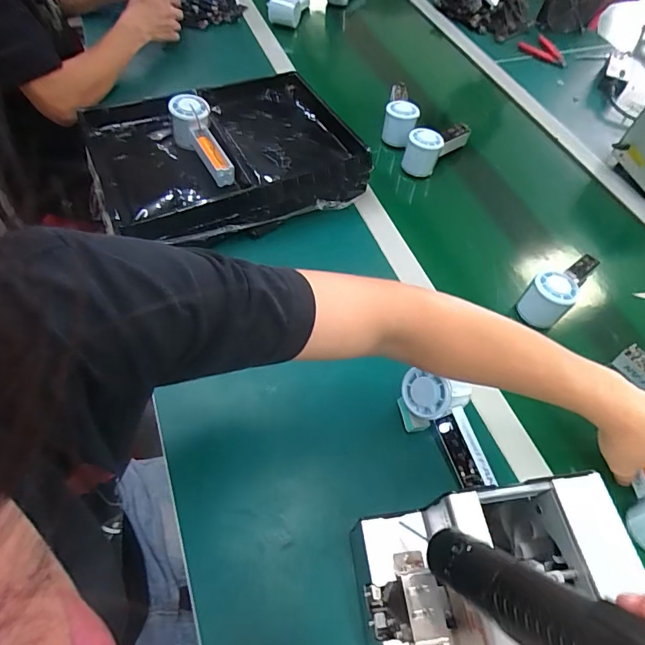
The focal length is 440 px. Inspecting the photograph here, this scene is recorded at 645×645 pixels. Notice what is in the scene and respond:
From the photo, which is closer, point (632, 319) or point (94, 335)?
point (94, 335)

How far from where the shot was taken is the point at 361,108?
3.777 feet

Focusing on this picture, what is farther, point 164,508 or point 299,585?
point 164,508

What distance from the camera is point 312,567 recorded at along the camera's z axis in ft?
1.35

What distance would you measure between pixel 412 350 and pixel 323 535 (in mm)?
207

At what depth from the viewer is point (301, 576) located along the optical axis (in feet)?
1.34

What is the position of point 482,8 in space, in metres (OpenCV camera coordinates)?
(0.388, -0.758, 1.052)

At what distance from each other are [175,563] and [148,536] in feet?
0.18

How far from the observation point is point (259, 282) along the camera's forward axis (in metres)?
0.30

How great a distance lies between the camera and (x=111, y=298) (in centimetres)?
23.5

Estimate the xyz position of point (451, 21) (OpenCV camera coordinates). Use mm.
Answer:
(325, -759, 1099)

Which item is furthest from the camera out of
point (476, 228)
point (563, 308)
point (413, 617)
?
point (476, 228)

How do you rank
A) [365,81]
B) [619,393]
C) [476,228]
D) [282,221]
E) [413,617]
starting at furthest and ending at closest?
[365,81] → [476,228] → [282,221] → [619,393] → [413,617]

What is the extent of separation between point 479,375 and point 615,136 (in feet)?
2.37

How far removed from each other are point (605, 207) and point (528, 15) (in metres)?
0.62

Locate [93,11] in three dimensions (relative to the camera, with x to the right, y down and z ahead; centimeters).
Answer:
(-53.9, -73.3, 102.6)

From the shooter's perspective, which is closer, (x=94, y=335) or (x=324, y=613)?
(x=94, y=335)

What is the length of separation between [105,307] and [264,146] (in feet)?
1.83

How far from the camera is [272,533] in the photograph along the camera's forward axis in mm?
426

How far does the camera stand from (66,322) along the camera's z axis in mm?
224

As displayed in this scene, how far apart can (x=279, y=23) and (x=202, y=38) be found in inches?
7.15

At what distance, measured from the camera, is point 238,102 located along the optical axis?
0.77 m

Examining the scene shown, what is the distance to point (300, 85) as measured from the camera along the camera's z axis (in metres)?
0.80
